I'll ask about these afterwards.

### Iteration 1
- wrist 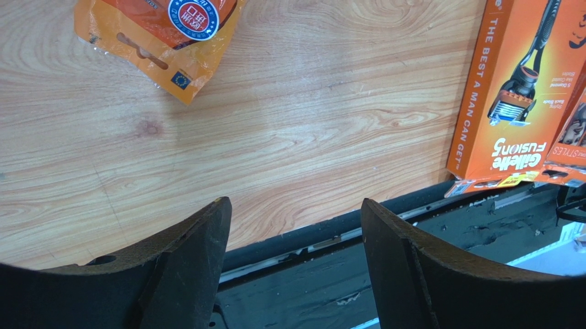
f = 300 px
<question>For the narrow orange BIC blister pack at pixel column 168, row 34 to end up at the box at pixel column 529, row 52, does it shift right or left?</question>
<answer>right</answer>
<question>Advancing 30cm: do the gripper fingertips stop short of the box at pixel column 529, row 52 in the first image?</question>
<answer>no</answer>
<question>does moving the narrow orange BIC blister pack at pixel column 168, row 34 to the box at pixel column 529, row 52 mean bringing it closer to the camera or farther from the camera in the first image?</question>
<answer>farther</answer>

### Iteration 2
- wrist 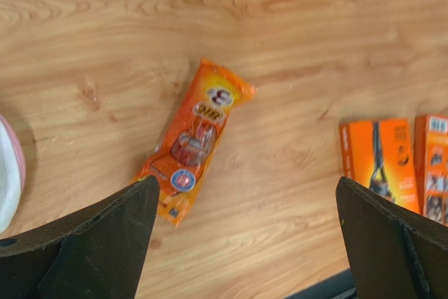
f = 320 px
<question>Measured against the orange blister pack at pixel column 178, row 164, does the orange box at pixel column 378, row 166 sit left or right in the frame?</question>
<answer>right</answer>
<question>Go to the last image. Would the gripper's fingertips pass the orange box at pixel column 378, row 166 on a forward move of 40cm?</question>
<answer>yes</answer>
